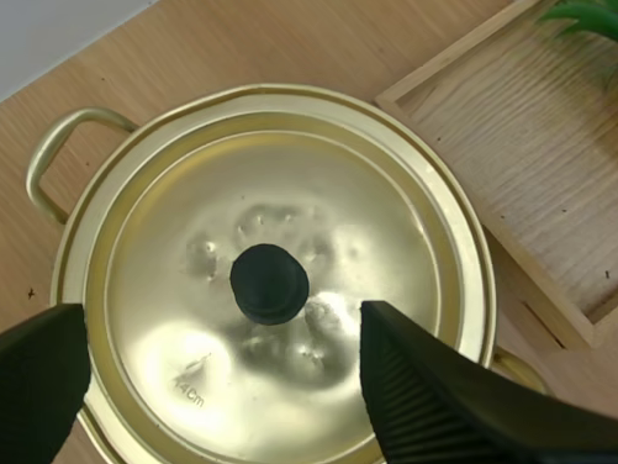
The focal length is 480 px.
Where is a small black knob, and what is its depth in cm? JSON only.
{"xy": [269, 281], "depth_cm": 16.0}
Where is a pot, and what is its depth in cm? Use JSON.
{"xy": [214, 405], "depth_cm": 17.8}
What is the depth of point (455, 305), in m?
0.182
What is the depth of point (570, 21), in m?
0.281
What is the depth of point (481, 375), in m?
0.076
